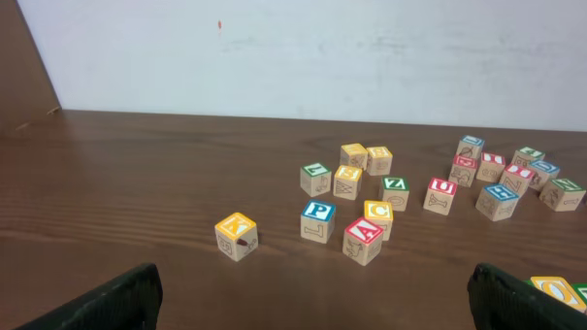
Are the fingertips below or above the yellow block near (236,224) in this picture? below
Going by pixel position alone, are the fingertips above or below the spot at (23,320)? above
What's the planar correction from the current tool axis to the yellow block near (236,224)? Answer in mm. left: 76 millimetres, down: 115 millimetres
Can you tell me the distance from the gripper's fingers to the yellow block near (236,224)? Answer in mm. 233 millimetres
